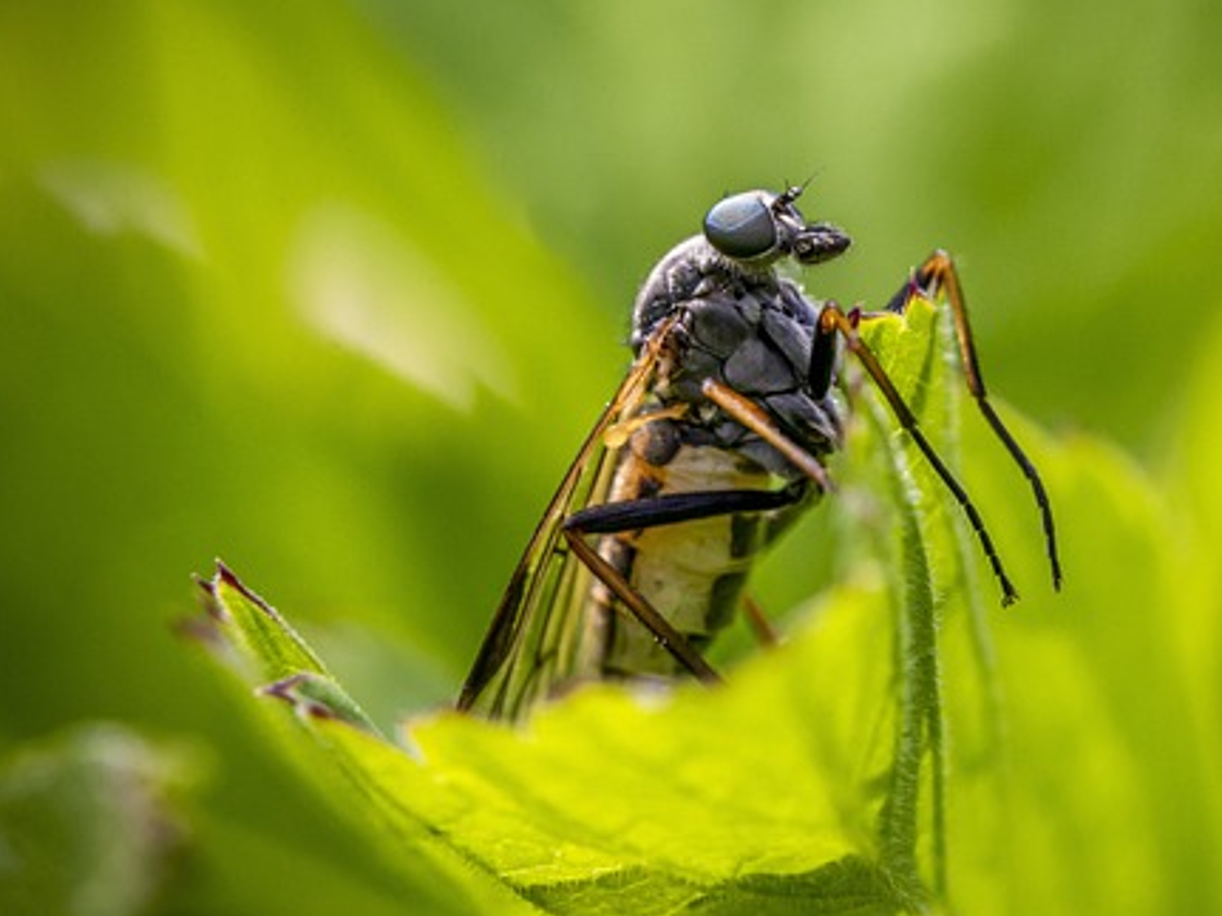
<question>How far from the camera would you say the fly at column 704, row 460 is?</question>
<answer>0.068 m</answer>
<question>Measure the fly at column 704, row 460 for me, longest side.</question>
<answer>0.013 m</answer>
